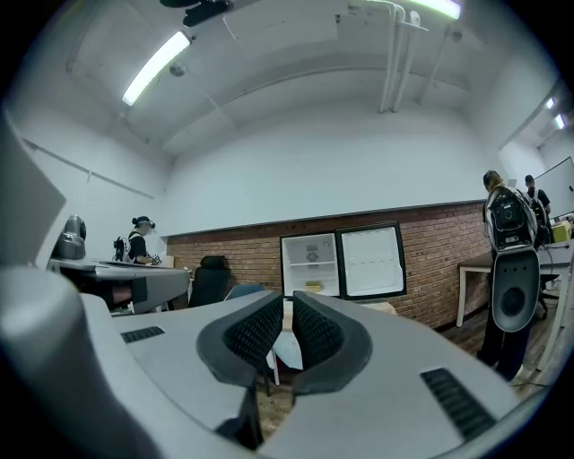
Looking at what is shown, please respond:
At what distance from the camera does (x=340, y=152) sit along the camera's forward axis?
132.0cm

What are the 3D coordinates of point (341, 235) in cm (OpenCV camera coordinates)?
(34.2, 5.6, 84.2)

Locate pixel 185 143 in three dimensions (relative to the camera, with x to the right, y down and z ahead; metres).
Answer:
(-2.013, -1.619, 2.024)

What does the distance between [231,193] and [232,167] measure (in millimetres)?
401

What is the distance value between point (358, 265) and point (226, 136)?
2496 millimetres

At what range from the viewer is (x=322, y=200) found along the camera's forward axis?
1.289 m

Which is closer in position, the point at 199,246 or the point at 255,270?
the point at 255,270

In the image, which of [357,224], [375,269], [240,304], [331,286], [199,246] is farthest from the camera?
[199,246]

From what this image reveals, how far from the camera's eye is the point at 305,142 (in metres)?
1.455

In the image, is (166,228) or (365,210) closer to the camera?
(365,210)

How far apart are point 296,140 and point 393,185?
1.201 metres

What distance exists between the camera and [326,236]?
931 mm

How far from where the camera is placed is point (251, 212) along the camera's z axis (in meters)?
1.479

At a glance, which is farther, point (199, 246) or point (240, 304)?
point (199, 246)

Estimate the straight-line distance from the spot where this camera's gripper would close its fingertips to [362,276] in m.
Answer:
0.841

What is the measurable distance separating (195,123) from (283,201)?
2.148 metres

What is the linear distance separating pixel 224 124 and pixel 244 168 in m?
1.097

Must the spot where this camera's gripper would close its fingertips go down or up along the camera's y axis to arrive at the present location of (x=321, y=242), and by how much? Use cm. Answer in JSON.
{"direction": "down", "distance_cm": 8.2}

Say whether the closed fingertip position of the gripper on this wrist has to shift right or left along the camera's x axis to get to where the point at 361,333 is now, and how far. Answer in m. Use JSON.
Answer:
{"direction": "right", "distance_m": 0.041}

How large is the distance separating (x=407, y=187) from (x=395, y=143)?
0.565m

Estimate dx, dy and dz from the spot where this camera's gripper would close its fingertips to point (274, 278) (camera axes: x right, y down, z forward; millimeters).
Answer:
(-139, 511, 1312)

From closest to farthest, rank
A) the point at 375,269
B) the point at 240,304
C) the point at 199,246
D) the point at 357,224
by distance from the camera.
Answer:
the point at 240,304, the point at 375,269, the point at 357,224, the point at 199,246

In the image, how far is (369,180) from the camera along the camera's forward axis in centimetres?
119.2

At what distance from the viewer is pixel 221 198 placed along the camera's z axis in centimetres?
163.3

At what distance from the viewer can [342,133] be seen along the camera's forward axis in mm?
1353

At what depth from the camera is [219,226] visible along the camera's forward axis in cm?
157.2

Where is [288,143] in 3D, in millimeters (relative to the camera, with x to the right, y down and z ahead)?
(0, -1015, 1511)
